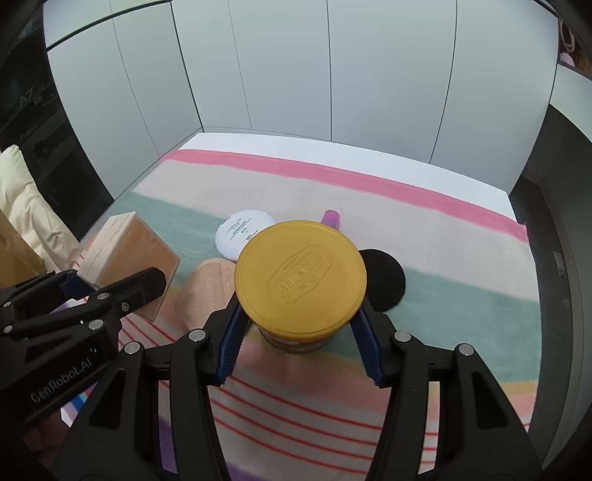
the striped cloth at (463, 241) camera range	0.184 meters
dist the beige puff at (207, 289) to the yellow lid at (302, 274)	0.097 meters
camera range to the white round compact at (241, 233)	0.191 meters
